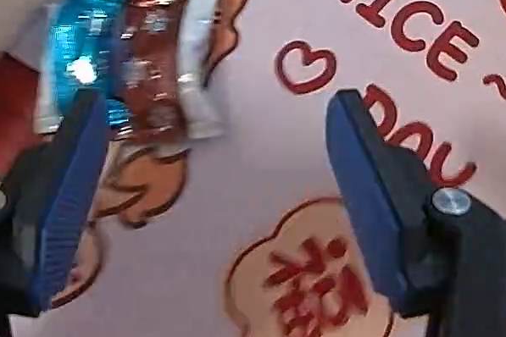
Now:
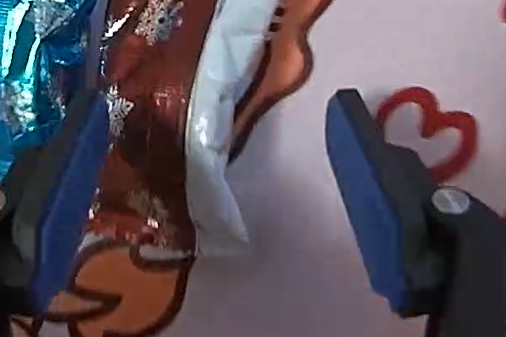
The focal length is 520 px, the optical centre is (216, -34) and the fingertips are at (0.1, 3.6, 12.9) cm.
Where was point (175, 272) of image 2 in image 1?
[180, 160]
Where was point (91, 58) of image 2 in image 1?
[118, 49]
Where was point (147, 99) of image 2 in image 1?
[154, 62]
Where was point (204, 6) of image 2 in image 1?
[177, 14]
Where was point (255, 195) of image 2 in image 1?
[219, 109]
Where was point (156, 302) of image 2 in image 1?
[170, 184]
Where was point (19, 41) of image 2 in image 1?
[79, 42]
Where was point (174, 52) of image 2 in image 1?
[164, 39]
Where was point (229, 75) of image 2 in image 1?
[195, 48]
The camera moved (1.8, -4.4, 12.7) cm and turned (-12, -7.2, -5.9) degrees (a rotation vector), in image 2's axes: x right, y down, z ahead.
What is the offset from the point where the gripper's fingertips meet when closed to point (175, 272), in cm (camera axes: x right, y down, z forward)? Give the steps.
In image 1: (180, 160)
Lens distortion: too large to triangulate
Estimated depth ≈ 12.9 cm
Right of the camera ≈ -1.2 cm
Down from the camera ≈ 8.7 cm
From the fingertips = (right, down, depth) - fingertips = (-1.2, 8.7, 12.9) - (0.1, 3.6, 12.9) = (-1.3, 5.1, 0.0) cm
Is that point where the fingertips would close? no
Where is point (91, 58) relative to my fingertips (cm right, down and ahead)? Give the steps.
In image 1: (118, 49)
Lens distortion: small
Corrected for the turn = (118, 49) rotated by (12, 7.2, 5.9) degrees = (183, -68)
Shift in y = -68 - 58 = -126 px
Pixels from centre = -68 - (-34) = -34 px
Depth = (focal length × move down - pixels from centre × move ahead) / shift = (520 × (-4.4) - (-34) × 12.7) / (-126) = (-2288 - (-431.8)) / (-126) = -1856.2 / (-126) = 14.7 cm
Right of the camera ≈ -3.7 cm
Down from the camera ≈ 2.7 cm
From the fingertips = (right, down, depth) - fingertips = (-3.7, 2.7, 14.7) - (0.1, 3.6, 12.9) = (-3.8, -0.9, 1.8) cm
Is that point where the fingertips would close? no
